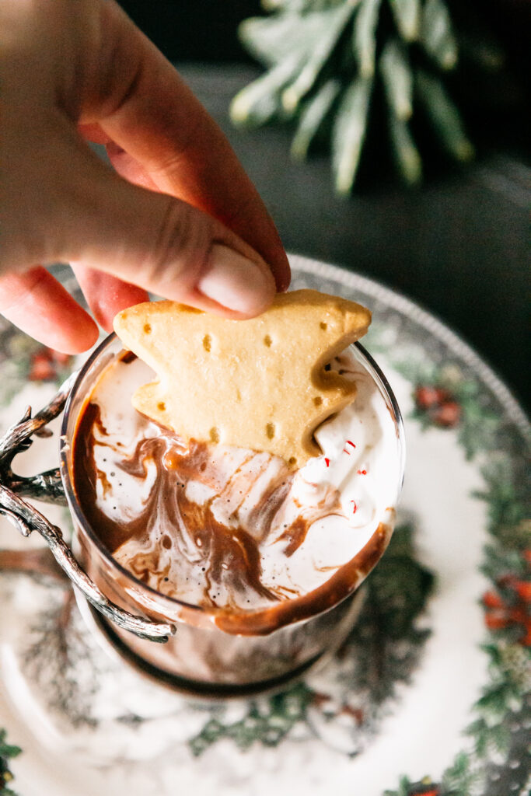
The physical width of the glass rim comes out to 8.3cm.
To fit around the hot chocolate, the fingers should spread 7.7cm.
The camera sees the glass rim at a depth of 26.0cm.
